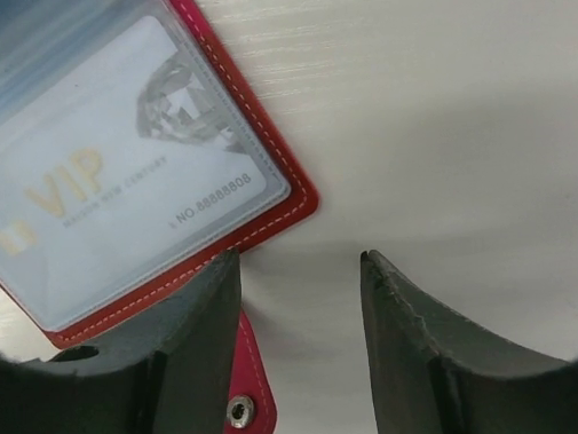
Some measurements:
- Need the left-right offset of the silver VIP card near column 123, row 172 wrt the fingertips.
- Left 1.9 in
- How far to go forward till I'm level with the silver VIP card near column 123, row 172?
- 0.5 in
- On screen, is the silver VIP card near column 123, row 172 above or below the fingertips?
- Above
